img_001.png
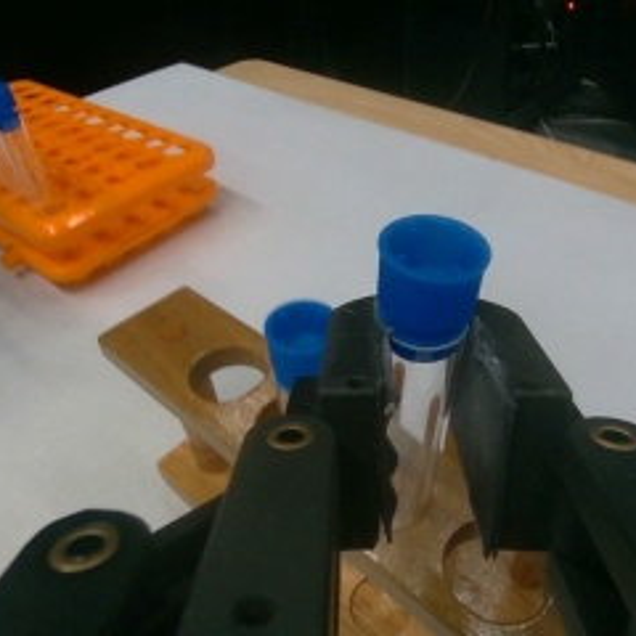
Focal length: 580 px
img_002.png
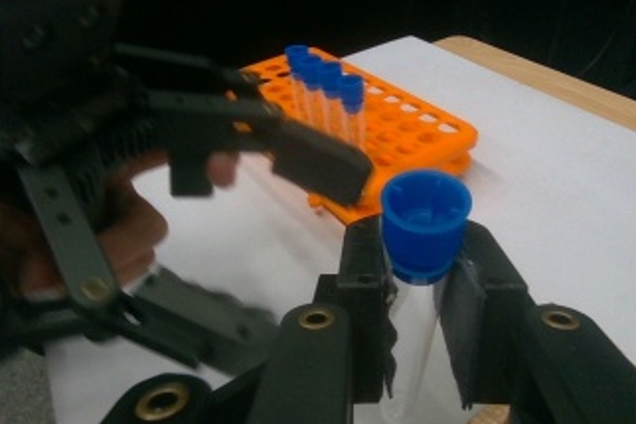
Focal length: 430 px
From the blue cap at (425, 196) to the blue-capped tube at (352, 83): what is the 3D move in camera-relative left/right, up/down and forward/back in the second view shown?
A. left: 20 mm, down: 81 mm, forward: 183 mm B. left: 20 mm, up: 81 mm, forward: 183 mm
B
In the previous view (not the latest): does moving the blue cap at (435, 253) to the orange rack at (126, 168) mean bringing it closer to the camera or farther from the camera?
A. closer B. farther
B
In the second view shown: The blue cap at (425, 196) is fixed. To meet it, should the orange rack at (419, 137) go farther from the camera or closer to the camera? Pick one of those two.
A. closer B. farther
A
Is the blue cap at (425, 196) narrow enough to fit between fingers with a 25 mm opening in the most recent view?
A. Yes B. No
A
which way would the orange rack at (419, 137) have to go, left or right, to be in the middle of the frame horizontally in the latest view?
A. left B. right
A
